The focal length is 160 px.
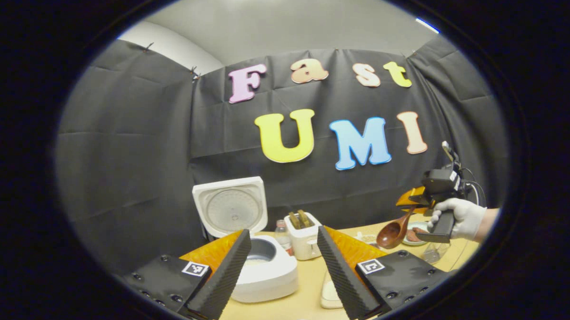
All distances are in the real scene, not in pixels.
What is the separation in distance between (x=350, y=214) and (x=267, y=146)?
708 mm

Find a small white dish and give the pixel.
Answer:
(331, 292)

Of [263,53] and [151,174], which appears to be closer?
[151,174]

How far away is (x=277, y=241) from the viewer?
0.503 m

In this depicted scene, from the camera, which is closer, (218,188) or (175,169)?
(218,188)

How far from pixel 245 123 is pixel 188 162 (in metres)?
0.519

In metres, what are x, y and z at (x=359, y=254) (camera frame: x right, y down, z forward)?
(0.056, 0.078, 0.081)

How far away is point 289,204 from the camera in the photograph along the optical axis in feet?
2.901

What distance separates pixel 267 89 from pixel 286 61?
1.083ft

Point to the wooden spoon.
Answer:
(393, 233)

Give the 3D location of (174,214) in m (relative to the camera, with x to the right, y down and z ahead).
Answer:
(-0.691, 0.384, 0.706)

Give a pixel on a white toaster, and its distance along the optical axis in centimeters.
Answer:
[303, 240], 50.3 centimeters

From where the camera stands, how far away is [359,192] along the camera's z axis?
0.818 meters

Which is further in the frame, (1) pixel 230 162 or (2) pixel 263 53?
(2) pixel 263 53

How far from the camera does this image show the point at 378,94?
79.7cm

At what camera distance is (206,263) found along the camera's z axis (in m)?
0.071

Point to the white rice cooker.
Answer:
[267, 274]

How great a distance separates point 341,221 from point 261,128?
83.2 centimetres

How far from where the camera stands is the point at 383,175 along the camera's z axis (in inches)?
31.01

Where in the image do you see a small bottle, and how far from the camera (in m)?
(281, 226), 0.546 m

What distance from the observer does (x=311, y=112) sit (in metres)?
0.869

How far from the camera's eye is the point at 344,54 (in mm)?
833
